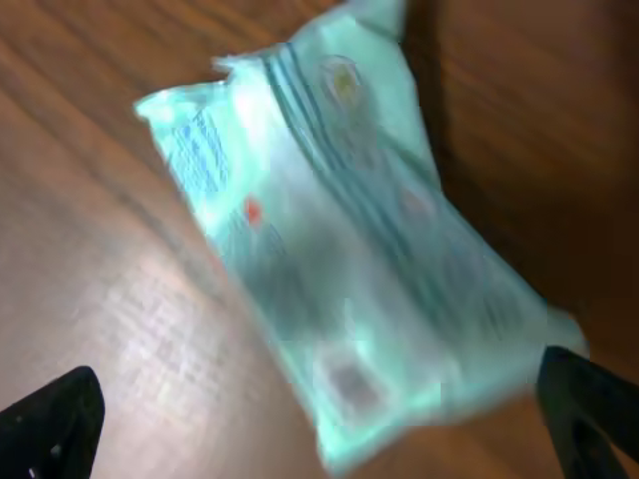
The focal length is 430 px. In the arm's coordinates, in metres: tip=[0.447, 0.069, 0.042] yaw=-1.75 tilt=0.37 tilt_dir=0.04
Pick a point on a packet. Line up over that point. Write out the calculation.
Packet: at (409, 327)
Where the gripper would land: (319, 342)
Offset right in the image ≈ 0.026 m
Offset up in the image ≈ 0.007 m
Image right, in the arm's axes = (cos(yaw), sin(yaw)) = (cos(-1.75), sin(-1.75)) = (-0.178, -0.984)
Image up, in the arm's axes = (-sin(yaw), cos(yaw)) = (0.984, -0.178)
Move = offset right * image right + offset up * image up = 0.026 * (-0.178, -0.984) + 0.007 * (0.984, -0.178) = (0.002, -0.027) m
Goal = tip + move = (0.447, 0.069) + (0.002, -0.027) = (0.449, 0.042) m
Length of the move = sqrt(0.002^2 + (-0.027)^2) = 0.027 m
Lined up to begin with (within 0.02 m)? 0.027 >= 0.02, so no
